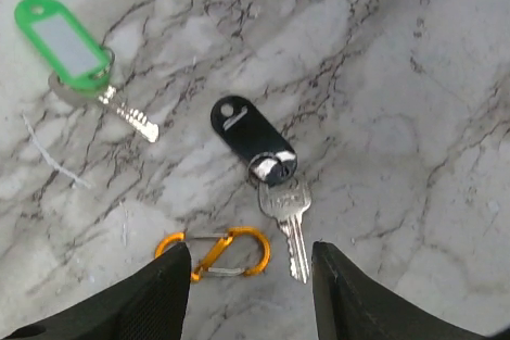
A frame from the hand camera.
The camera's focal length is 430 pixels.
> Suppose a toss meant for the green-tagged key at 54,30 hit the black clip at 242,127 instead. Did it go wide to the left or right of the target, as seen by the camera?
Right
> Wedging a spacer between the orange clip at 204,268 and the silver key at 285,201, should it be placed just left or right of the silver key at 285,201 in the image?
Left
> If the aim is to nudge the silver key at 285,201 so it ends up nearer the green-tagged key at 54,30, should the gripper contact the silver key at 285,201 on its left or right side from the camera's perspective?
Right
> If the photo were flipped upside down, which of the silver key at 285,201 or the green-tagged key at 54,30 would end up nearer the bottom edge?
The green-tagged key
